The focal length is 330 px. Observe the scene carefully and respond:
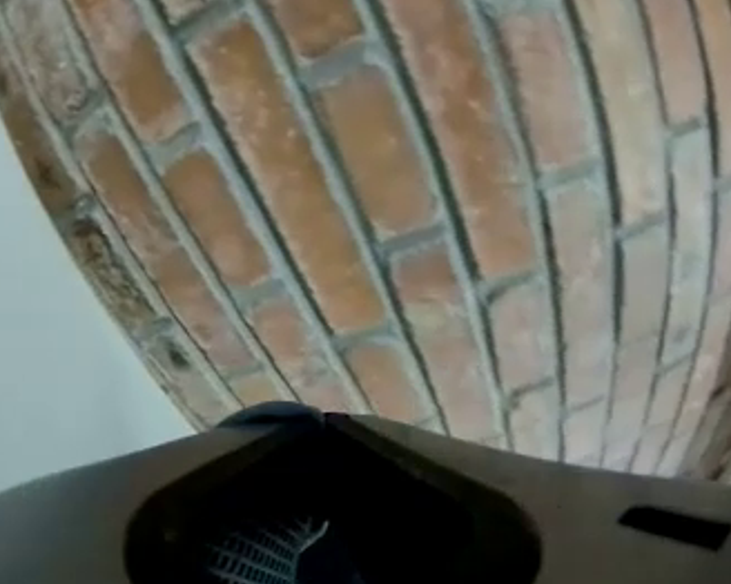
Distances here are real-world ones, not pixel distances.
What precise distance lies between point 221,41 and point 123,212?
5.63 inches

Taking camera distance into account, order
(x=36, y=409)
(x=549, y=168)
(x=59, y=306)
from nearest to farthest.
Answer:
1. (x=36, y=409)
2. (x=59, y=306)
3. (x=549, y=168)

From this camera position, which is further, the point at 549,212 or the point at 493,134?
the point at 549,212

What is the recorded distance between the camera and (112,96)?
0.533 ft

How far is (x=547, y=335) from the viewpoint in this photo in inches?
10.82

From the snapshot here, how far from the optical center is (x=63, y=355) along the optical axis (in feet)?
0.49

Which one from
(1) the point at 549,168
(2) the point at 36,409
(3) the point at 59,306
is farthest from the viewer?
(1) the point at 549,168

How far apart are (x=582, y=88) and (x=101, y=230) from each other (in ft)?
1.18

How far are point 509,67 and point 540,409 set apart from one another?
1.004 feet

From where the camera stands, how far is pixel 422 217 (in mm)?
219

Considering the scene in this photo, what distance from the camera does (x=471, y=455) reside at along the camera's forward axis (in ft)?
0.25

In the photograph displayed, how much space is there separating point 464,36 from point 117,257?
11.56 inches

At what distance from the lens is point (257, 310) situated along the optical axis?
0.25 m

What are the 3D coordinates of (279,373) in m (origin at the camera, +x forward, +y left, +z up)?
(0.288, 0.074, -0.073)

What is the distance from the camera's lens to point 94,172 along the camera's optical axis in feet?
0.62

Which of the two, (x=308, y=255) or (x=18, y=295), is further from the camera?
(x=308, y=255)

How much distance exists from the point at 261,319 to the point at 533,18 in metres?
0.28

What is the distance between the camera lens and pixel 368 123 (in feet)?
0.61

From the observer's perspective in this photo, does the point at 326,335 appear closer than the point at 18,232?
No

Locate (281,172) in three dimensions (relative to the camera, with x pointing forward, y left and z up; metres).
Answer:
(0.199, 0.052, 0.076)

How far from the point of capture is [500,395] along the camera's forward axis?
0.31 m

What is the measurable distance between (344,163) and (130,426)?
22.1cm

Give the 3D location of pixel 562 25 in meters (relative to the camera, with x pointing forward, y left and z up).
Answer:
(0.158, -0.127, 0.157)
